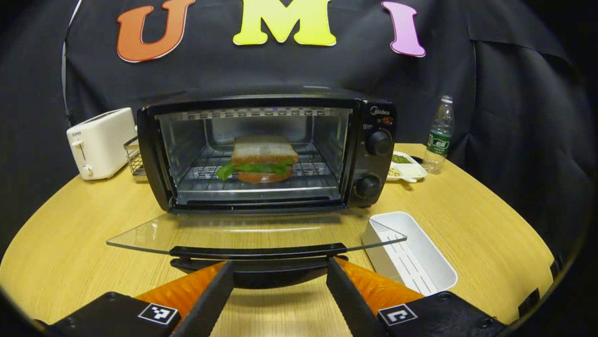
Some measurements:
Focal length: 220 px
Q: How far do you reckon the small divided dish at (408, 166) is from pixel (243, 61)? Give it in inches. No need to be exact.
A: 23 in
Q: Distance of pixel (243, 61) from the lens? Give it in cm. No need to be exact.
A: 59 cm
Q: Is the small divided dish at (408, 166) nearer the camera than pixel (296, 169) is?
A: No
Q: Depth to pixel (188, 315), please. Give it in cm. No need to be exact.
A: 7 cm
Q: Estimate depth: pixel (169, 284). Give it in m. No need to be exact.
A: 0.09 m
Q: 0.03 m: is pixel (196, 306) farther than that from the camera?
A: Yes
